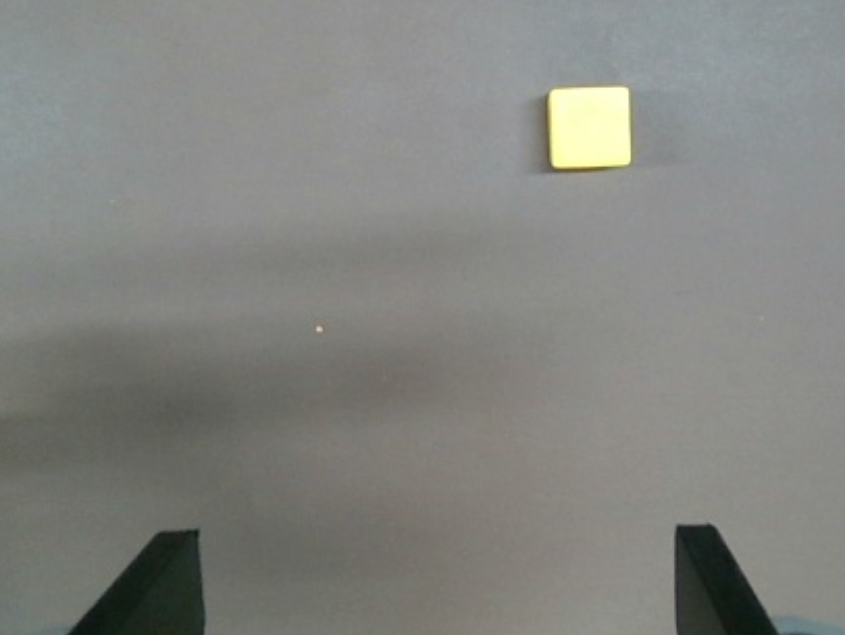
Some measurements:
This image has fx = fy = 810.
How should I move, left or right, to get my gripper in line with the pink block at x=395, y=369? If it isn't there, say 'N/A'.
N/A

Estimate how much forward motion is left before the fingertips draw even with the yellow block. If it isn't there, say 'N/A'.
around 35.2 centimetres

